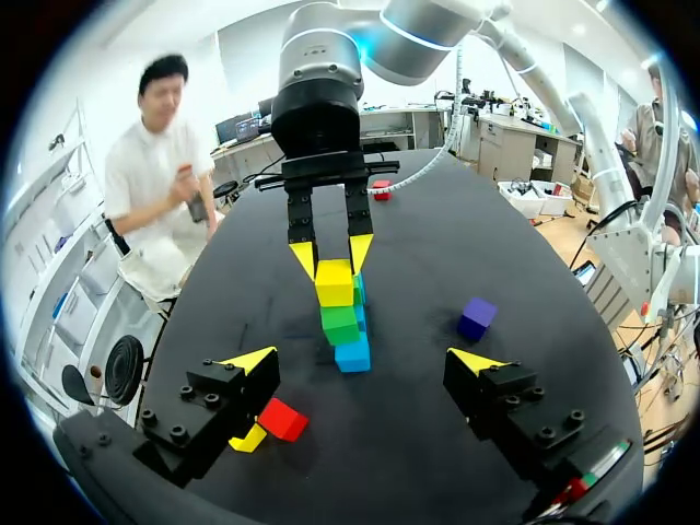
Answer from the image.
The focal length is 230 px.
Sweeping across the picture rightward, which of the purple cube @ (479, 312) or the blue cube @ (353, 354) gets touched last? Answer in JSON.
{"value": "the purple cube"}
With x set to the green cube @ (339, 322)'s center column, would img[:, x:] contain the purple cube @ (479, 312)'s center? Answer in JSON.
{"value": "yes"}
